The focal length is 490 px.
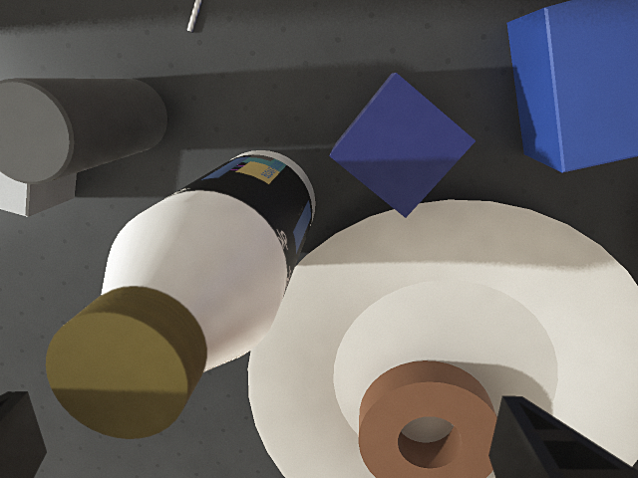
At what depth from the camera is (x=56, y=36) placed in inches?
8.93

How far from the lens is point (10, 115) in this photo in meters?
0.157

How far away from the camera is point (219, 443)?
291 mm

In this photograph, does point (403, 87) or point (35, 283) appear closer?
point (403, 87)

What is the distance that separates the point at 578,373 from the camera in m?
0.247

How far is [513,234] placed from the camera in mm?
221

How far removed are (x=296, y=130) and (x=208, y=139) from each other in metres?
0.043

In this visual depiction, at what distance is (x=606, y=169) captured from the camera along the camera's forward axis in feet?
0.729

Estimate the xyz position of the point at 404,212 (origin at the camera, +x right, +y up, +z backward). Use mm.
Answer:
(34, 11, -197)

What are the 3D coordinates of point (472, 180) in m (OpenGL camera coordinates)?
(0.072, 0.027, -0.229)

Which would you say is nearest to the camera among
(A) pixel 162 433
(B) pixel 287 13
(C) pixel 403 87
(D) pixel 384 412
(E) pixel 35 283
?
(C) pixel 403 87

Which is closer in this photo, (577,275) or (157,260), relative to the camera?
(157,260)

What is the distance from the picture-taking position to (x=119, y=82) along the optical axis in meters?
0.206

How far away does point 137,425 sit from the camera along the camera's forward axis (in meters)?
0.103

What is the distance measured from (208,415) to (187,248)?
7.65 inches

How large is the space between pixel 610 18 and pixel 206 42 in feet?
0.523

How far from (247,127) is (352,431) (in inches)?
6.85
